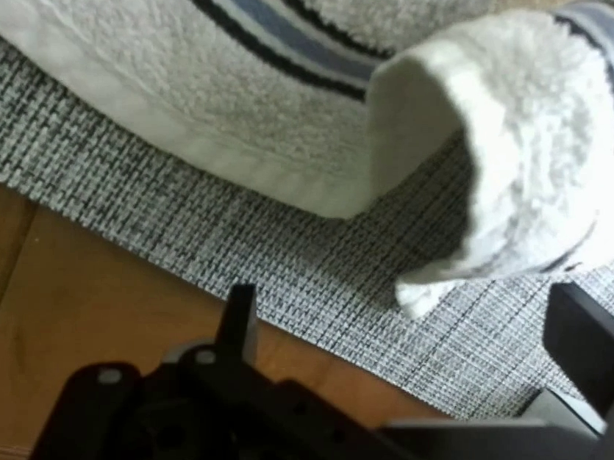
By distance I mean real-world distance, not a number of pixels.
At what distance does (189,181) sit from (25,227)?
0.046m

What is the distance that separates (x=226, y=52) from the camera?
0.136 meters

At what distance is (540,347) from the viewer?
0.739ft

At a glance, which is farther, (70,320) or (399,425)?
(70,320)

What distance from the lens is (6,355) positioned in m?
0.162

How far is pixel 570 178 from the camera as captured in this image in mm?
114

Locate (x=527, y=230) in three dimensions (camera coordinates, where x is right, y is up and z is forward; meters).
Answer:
(0.047, 0.000, 0.116)

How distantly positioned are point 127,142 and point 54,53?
28 mm

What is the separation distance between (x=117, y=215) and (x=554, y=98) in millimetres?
114

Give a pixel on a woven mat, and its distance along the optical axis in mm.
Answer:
(70, 160), 142 mm

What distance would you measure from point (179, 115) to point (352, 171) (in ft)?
0.171

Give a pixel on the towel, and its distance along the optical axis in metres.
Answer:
(181, 87), 0.140 metres

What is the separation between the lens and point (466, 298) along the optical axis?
203 millimetres

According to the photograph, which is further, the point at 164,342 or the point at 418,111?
the point at 164,342

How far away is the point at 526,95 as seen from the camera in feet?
0.360

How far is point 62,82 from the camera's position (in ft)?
0.437

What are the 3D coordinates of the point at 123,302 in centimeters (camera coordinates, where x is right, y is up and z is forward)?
(-5.6, -2.2, 16.5)

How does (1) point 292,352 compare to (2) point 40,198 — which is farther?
(1) point 292,352

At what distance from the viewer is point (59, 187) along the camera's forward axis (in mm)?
144
